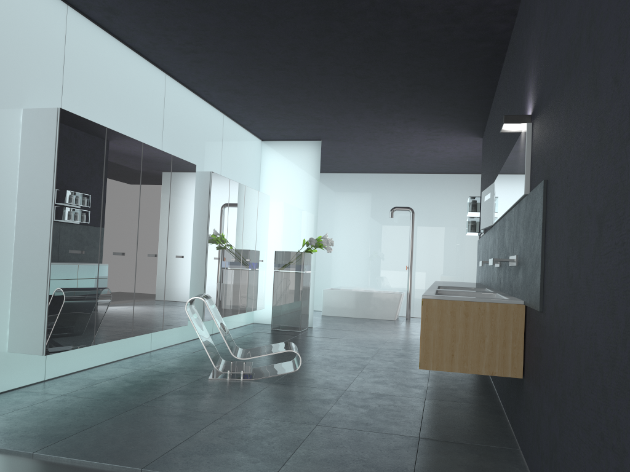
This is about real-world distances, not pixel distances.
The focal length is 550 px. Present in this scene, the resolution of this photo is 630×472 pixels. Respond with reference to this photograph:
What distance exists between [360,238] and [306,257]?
4.56 meters

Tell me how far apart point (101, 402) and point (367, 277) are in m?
10.4

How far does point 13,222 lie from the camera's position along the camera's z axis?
491 centimetres

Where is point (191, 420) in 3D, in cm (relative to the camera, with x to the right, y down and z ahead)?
(-98, 136, 430)

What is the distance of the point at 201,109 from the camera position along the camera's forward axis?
8.51m

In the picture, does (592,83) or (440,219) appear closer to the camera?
(592,83)

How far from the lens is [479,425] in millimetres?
4537

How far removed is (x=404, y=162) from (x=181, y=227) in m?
7.18

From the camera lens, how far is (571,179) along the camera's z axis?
2.65 metres

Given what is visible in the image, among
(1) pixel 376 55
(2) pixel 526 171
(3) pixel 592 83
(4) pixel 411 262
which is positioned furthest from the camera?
(4) pixel 411 262

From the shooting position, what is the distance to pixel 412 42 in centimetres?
606

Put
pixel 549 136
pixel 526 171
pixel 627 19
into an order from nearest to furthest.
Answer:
1. pixel 627 19
2. pixel 549 136
3. pixel 526 171

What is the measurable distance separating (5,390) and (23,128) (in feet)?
7.80

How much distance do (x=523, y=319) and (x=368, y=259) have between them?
10.6 m

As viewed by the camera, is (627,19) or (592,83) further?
(592,83)

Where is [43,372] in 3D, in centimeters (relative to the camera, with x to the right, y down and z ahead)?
(-267, 123, 537)

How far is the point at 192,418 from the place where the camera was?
4351 mm

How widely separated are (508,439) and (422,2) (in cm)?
393

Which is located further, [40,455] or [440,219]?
[440,219]

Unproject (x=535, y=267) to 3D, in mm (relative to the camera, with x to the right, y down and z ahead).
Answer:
(1413, 127, 3494)

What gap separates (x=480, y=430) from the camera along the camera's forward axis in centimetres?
440

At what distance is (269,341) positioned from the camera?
28.9ft

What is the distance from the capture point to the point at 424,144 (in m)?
11.0
